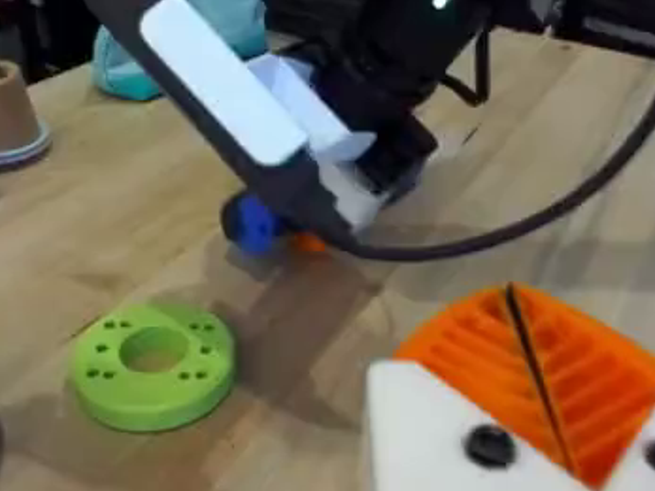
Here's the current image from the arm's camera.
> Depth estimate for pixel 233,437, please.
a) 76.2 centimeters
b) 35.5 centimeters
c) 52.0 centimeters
b
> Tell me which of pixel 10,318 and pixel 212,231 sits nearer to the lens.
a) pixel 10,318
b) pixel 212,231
a
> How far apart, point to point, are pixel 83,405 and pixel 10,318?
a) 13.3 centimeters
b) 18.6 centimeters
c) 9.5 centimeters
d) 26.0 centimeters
c
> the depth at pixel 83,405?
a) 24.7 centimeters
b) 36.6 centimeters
b
